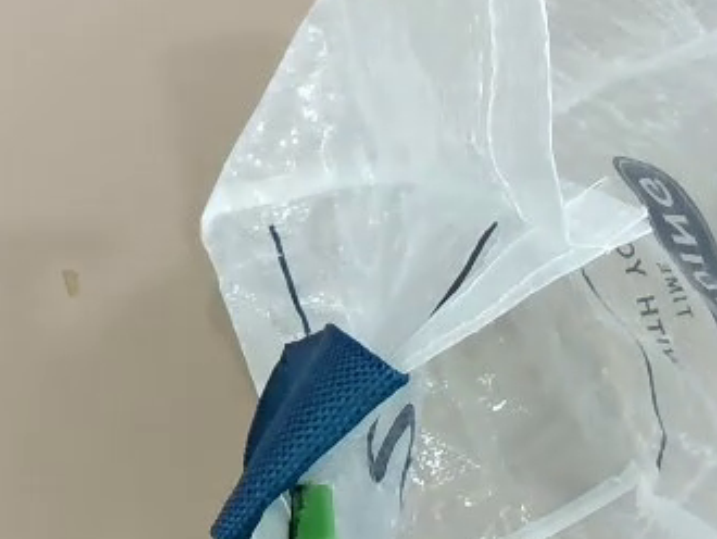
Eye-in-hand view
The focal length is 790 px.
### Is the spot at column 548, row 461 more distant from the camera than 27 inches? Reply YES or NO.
NO

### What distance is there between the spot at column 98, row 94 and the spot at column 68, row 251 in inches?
I'd say 3.1 inches.

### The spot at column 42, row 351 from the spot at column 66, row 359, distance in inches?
About 0.5 inches, straight-line.

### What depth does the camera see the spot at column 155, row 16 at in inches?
Depth: 14.8 inches.

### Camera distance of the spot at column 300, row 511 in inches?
Approximately 5.5 inches.

